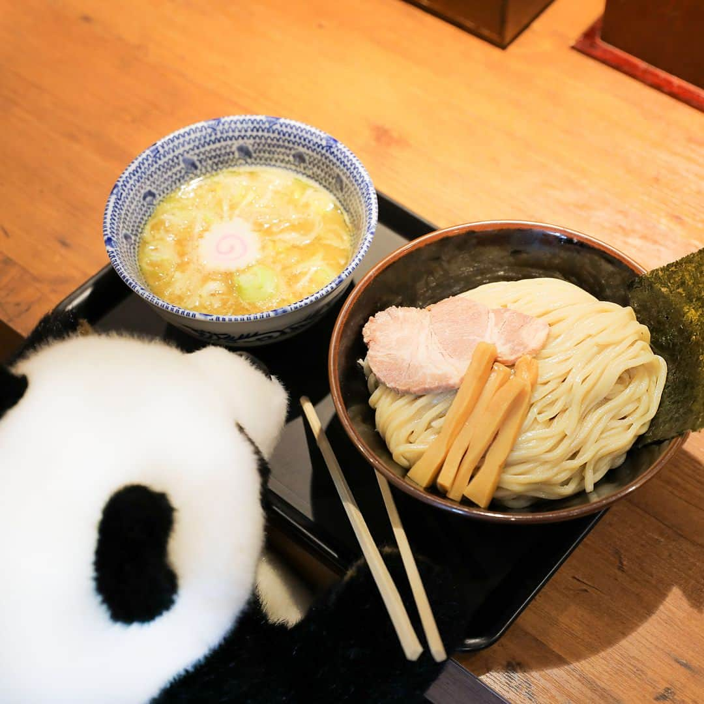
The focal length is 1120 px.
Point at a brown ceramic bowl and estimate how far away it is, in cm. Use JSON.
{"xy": [452, 278], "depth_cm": 72.3}
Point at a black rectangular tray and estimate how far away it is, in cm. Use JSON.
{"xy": [311, 485], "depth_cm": 68.9}
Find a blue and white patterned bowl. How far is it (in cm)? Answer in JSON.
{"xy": [217, 157], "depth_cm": 77.1}
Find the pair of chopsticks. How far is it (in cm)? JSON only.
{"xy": [377, 557], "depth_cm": 62.5}
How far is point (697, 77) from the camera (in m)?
0.89
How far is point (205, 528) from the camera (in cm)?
54.9
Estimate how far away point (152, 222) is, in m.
0.76
